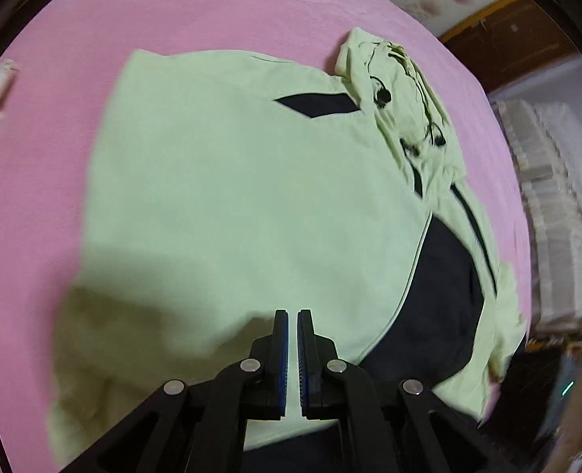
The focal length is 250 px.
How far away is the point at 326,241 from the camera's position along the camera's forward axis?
0.161 m

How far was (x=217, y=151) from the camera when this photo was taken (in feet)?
0.453

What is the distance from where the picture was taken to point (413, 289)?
0.621 feet

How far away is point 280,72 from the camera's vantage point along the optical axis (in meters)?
0.177

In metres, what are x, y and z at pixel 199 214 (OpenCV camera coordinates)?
(-0.049, -0.012, 0.126)

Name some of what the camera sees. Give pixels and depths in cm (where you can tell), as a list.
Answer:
- pink bedspread (52, 166)
- large black panel (442, 297): 20.0 cm
- crumpled hood (394, 90): 24.5 cm

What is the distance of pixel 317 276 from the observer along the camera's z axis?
0.502 ft

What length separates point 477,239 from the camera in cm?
27.9

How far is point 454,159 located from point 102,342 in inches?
16.28

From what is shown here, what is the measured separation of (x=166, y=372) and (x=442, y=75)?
805mm

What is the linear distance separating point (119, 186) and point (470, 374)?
41.5 centimetres

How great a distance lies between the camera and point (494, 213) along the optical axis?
1.173ft

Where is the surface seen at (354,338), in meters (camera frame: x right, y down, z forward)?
(0.045, 0.070, 0.157)

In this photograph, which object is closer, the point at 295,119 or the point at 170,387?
the point at 170,387

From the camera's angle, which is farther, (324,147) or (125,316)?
(324,147)

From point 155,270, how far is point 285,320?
0.070 meters

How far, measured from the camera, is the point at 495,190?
39.9 centimetres

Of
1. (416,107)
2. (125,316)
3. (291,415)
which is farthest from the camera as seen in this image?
(416,107)
